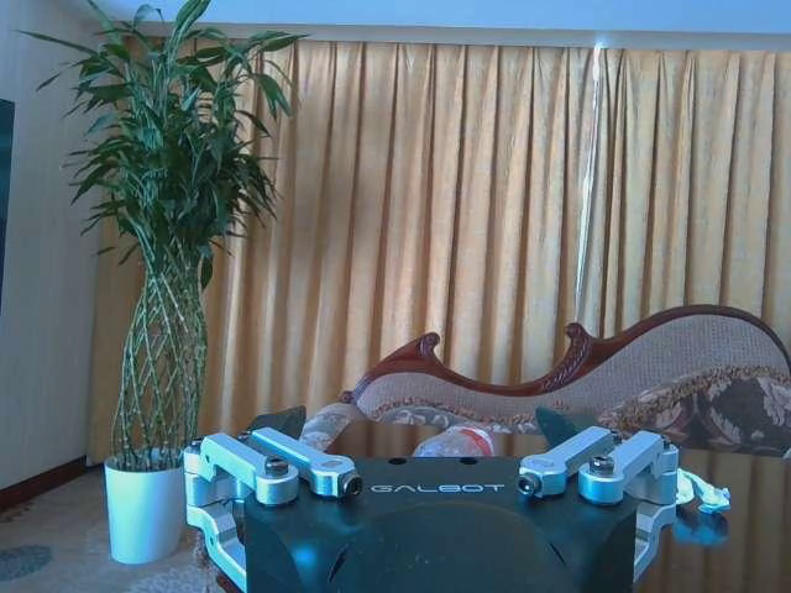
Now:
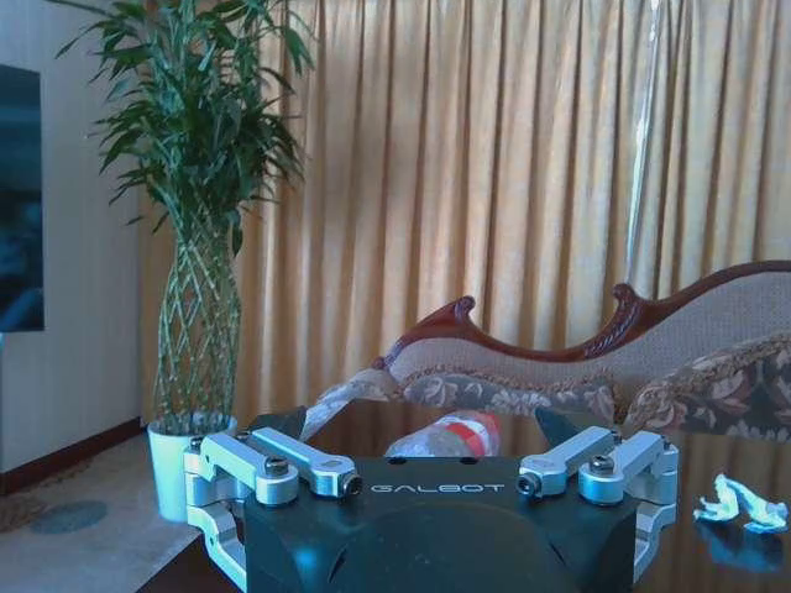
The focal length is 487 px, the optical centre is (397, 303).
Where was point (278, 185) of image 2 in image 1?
[248, 222]
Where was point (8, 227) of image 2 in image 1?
out of view
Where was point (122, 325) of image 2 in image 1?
[75, 358]
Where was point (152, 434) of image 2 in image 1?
[109, 470]
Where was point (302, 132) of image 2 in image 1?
[272, 173]
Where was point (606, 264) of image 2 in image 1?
[557, 306]
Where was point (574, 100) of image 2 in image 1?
[527, 156]
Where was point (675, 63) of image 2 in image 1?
[614, 129]
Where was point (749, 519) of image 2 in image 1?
[701, 502]
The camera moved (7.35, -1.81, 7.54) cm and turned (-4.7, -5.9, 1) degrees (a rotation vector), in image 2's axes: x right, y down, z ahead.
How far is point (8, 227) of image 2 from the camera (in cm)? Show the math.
Match in image 1: out of view, so can't triangulate
Estimated depth ≈ 170.2 cm
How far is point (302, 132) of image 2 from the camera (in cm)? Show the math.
Match in image 1: (272, 173)
Lens distortion: small
With the camera's turn undone = (272, 173) rotated by (4.7, 5.9, -1) degrees = (319, 134)
Parallax in x = 319 - 302 = 17 px
Pixels from centre = 319 - 397 = -78 px
Depth = (focal length * move right - pixels from centre * move ahead) / parallax = (487 * 7.35 - (-78) * 7.54) / 17 = (3579.45 - (-588.12)) / 17 = 4167.57 / 17 = 245.2 cm
